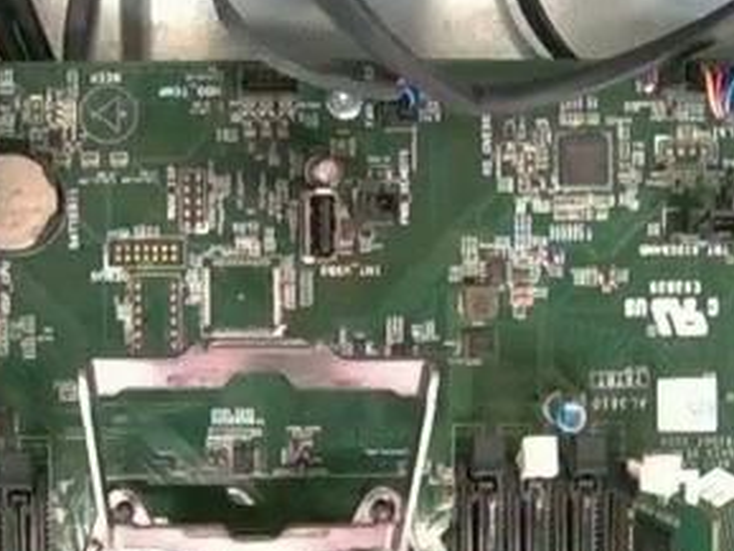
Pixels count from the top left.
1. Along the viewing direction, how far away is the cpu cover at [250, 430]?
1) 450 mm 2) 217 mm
2
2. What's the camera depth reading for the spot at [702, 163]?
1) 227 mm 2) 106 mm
1
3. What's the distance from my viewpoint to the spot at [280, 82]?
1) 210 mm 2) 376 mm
1
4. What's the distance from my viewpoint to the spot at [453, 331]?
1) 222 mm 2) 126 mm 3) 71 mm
1
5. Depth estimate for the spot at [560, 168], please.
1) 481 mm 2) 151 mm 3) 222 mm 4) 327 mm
3
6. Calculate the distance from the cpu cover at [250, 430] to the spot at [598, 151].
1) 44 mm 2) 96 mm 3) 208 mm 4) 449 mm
2
